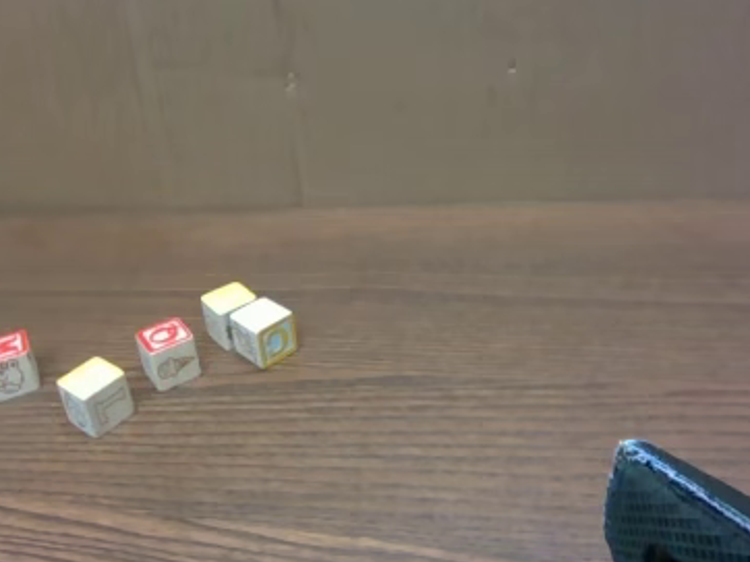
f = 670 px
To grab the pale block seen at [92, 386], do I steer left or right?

left

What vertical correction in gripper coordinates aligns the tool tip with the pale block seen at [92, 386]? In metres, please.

0.174 m down

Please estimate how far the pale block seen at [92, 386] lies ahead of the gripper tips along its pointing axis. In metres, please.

about 0.245 m

